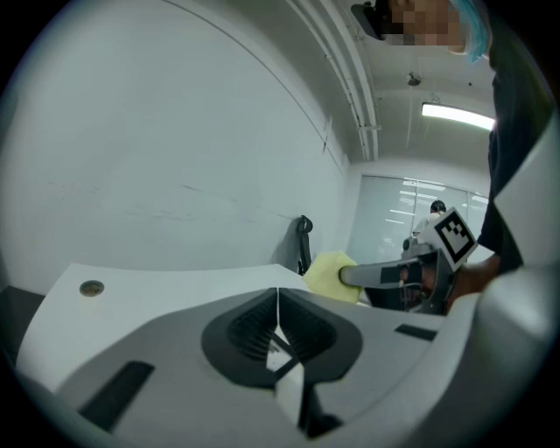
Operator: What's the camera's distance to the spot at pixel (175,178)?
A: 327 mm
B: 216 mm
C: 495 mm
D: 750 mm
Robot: C
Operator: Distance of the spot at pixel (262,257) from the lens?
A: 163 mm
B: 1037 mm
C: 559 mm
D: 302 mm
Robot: B
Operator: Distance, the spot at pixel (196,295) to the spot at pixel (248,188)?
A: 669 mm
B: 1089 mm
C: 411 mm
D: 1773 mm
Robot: A
